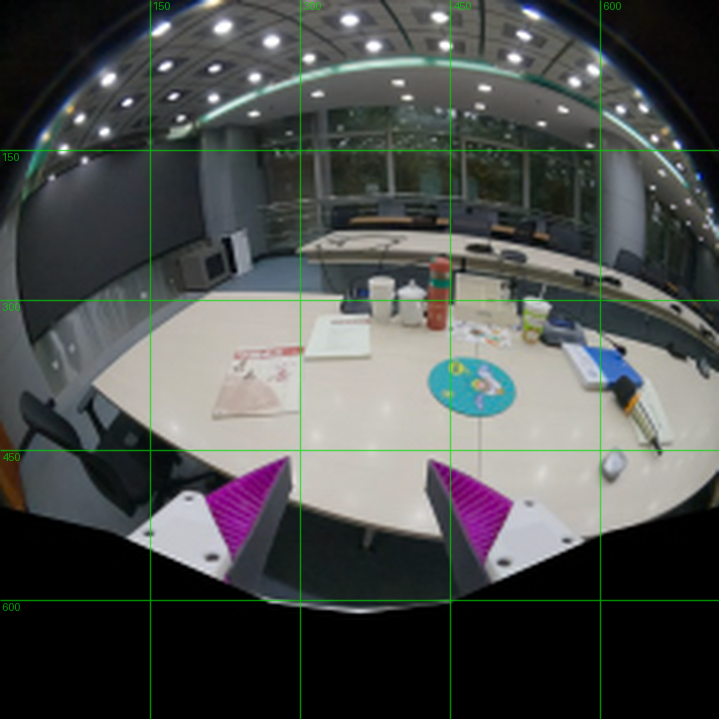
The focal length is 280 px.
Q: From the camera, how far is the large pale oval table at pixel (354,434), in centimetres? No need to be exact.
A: About 54 cm from the camera.
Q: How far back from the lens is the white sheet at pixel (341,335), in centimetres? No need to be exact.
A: I'd say 85 cm.
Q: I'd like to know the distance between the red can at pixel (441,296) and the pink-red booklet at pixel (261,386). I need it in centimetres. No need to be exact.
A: approx 57 cm
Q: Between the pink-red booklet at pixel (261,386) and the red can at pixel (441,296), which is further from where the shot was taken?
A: I think the red can.
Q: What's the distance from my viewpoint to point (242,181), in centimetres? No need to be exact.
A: Looks like 403 cm.
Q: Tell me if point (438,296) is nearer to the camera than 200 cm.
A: yes
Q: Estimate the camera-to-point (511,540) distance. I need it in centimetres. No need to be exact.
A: It's roughly 7 cm from the lens.
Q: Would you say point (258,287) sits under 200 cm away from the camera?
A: no
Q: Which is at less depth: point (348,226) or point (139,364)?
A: Should be point (139,364).
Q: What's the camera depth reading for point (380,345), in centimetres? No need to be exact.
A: Approximately 81 cm.
